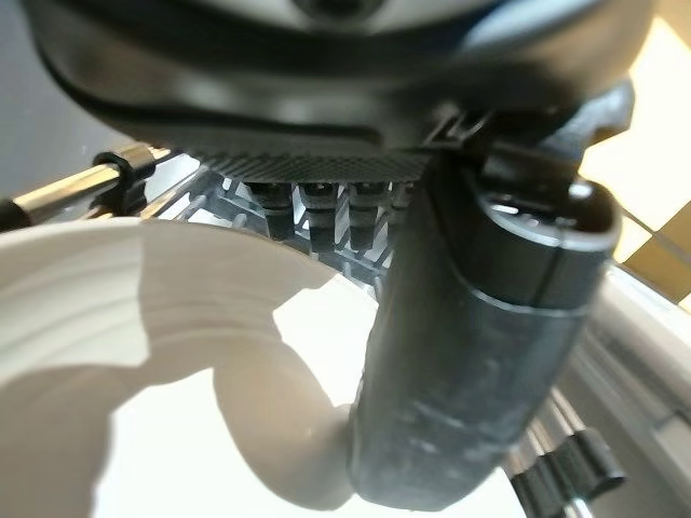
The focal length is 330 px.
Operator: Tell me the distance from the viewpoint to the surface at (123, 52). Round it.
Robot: About 0.04 m.
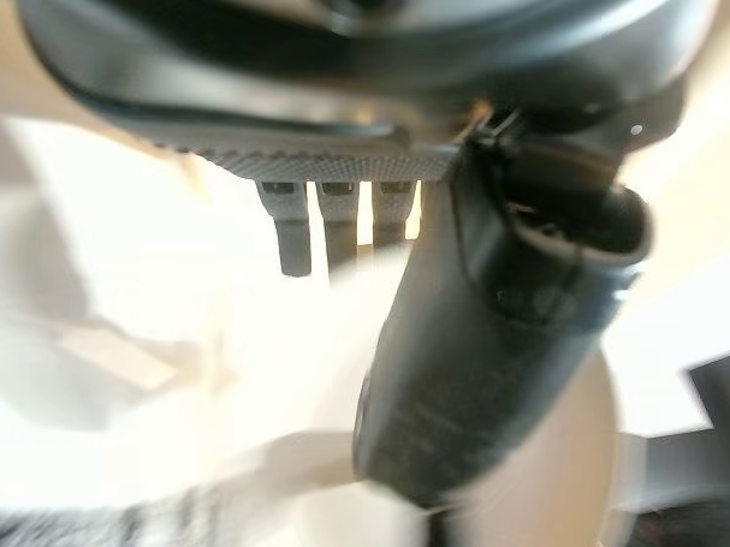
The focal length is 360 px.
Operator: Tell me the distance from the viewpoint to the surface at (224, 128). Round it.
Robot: About 0.06 m.
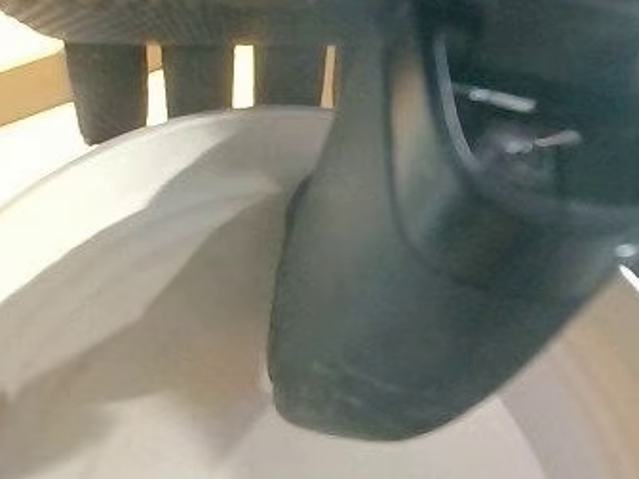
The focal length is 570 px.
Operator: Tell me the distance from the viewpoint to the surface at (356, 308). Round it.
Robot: About 0.07 m.
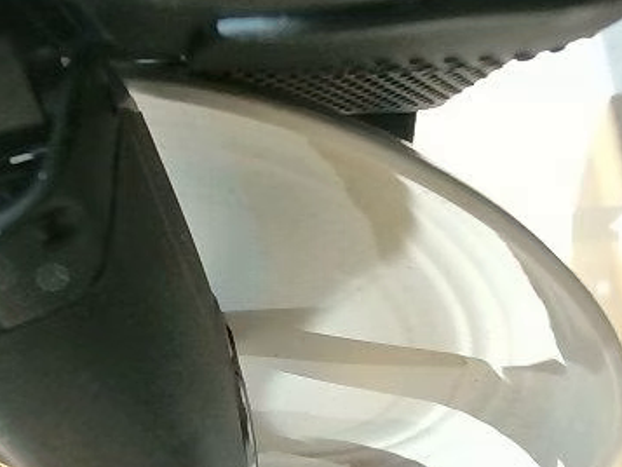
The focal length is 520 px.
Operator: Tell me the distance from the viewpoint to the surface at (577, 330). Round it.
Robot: About 0.11 m.
